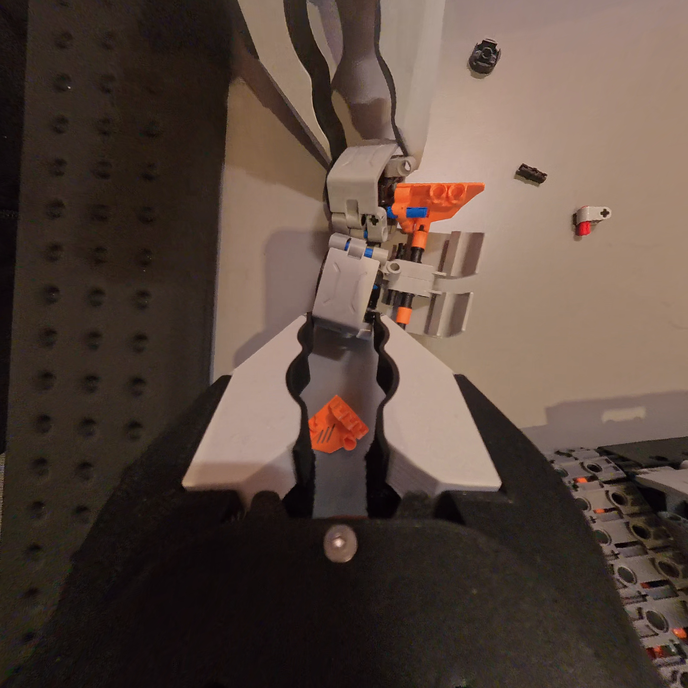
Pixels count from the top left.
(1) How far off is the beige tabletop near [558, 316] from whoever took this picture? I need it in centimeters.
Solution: Its depth is about 17 cm.
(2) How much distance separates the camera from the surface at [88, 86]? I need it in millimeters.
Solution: Estimated at 145 mm.
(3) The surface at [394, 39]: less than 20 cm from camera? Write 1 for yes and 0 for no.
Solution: 1
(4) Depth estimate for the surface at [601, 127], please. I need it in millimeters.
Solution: Roughly 170 mm from the viewpoint.
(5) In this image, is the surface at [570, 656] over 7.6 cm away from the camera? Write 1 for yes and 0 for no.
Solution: 0
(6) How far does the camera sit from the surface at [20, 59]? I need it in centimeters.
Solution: Roughly 17 cm from the viewpoint.
